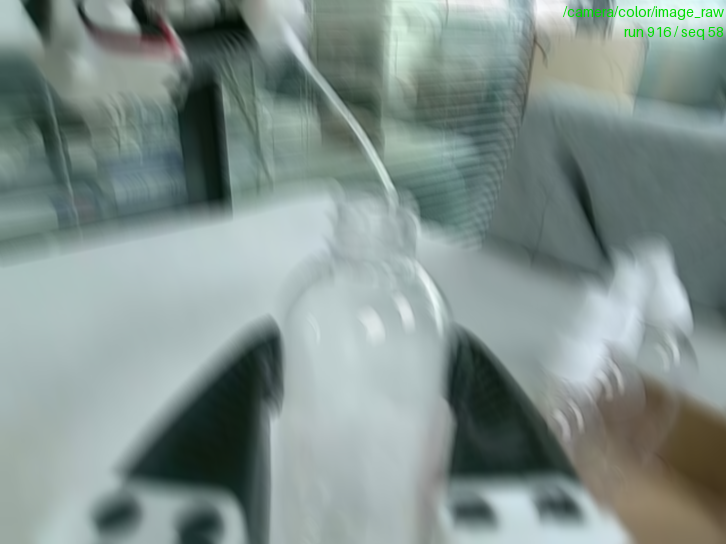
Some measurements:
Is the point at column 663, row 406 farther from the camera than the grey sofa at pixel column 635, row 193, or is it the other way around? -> The grey sofa at pixel column 635, row 193.
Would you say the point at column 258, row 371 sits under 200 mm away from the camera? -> Yes.
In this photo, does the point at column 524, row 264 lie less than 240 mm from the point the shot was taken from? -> No.
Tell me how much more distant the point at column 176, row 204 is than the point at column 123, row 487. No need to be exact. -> 620 mm.
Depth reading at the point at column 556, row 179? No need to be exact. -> 440 mm.
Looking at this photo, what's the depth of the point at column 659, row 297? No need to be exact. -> 253 mm.
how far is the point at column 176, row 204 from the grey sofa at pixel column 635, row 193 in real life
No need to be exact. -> 558 mm.
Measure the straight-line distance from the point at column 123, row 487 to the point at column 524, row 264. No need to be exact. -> 552 mm.
